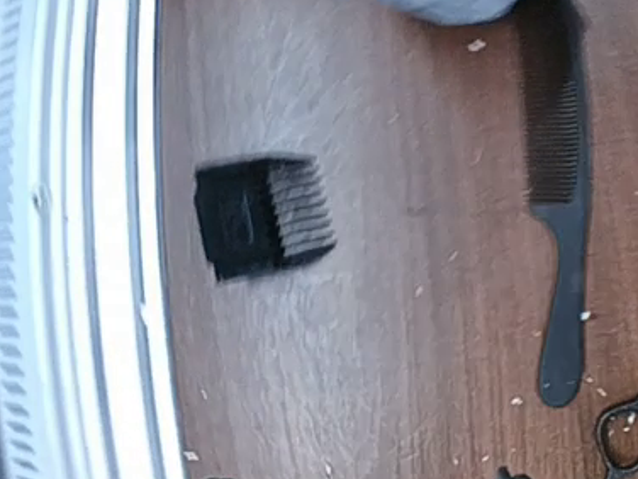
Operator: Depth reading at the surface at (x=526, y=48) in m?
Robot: I'd estimate 0.223 metres.
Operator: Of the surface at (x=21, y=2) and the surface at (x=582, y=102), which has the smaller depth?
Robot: the surface at (x=582, y=102)
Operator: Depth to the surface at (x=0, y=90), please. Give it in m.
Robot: Approximately 0.307 metres.
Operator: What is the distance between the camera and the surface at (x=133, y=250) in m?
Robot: 0.274 metres.
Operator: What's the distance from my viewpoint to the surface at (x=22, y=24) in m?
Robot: 0.305 metres or so.
